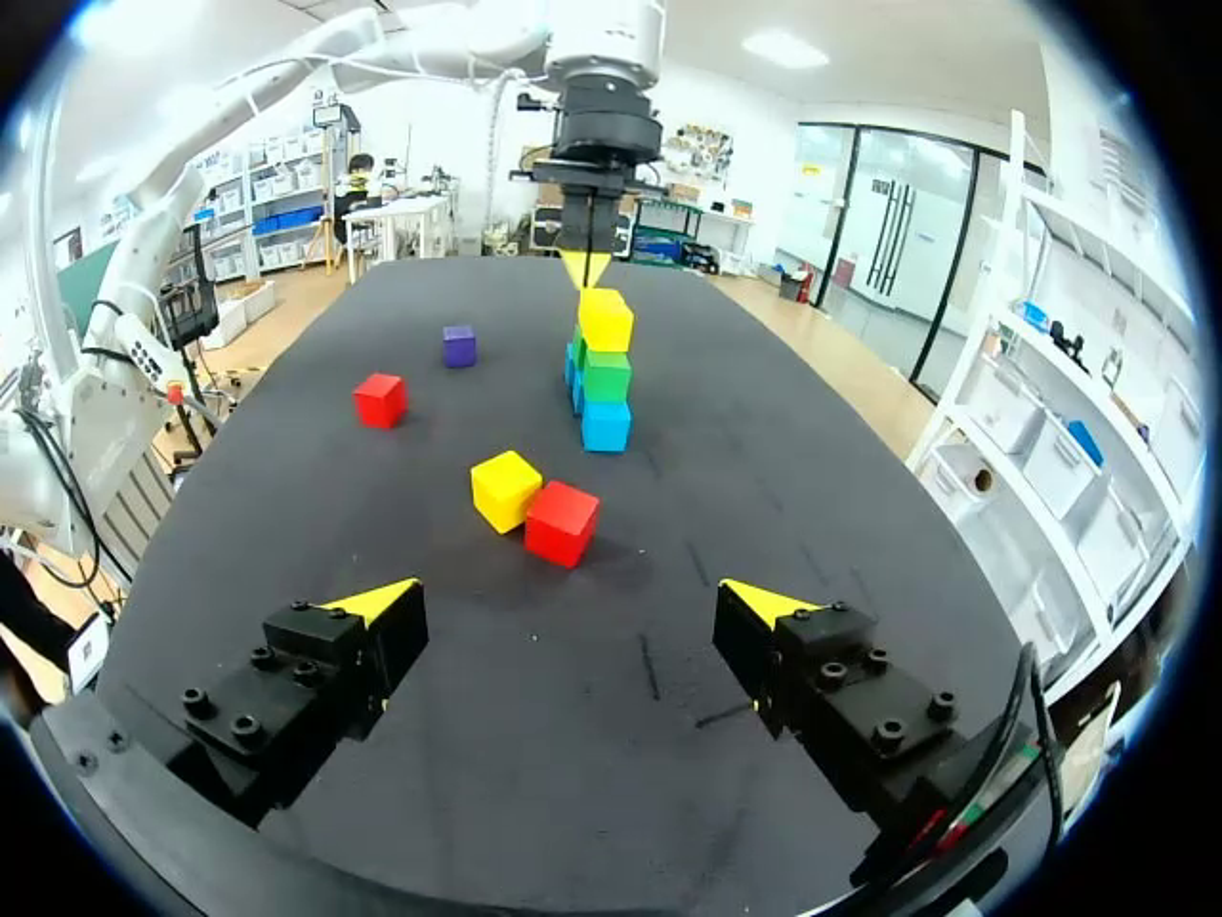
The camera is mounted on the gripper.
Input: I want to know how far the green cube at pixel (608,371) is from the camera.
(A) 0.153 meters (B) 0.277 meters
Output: (B) 0.277 meters
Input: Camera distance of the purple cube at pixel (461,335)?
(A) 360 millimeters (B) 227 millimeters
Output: (A) 360 millimeters
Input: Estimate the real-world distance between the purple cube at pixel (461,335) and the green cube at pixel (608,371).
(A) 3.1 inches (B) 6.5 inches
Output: (B) 6.5 inches
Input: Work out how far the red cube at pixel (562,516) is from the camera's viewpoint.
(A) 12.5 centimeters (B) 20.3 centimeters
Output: (B) 20.3 centimeters
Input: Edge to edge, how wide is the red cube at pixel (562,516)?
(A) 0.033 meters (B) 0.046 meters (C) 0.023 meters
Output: (A) 0.033 meters
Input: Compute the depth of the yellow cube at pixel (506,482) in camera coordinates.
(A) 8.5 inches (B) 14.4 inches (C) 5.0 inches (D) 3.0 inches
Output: (A) 8.5 inches
